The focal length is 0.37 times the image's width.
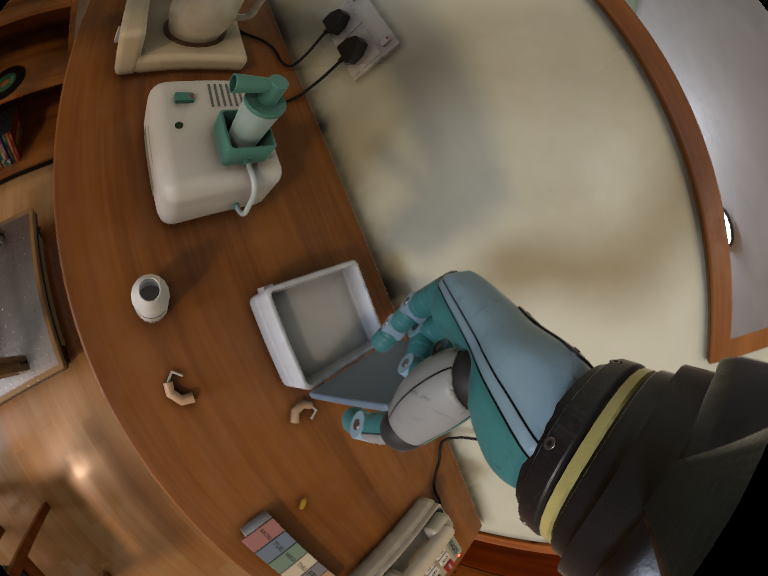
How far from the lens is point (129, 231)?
0.226 m

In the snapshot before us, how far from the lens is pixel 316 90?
0.462 m

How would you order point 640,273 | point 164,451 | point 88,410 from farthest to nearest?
point 88,410 → point 640,273 → point 164,451

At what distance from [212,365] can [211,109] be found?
29.2 cm

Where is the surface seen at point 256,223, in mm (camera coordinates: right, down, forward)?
(-171, -86, 350)

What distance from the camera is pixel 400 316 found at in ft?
0.610

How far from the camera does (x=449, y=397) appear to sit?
0.091m

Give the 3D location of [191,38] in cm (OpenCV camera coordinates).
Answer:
(-29.5, -38.3, 24.3)

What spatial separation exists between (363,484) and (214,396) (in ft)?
0.872

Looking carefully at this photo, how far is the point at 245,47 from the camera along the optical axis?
365 mm

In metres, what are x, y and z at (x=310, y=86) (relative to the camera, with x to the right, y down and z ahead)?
(-0.137, -0.376, 0.428)

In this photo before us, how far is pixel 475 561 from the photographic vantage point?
3.359 ft

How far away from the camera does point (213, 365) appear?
0.902 feet

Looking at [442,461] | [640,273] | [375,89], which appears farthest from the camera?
[442,461]

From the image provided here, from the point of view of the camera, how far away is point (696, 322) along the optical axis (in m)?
0.206

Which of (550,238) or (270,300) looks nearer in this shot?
(270,300)

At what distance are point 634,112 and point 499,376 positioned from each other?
36.0 cm

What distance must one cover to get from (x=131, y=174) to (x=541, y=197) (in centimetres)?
51.0

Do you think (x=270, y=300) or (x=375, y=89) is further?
(x=375, y=89)

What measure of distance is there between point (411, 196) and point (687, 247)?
1.327ft

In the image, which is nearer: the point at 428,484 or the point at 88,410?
the point at 428,484

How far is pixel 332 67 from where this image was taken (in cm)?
39.1

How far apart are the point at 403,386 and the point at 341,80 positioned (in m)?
0.528
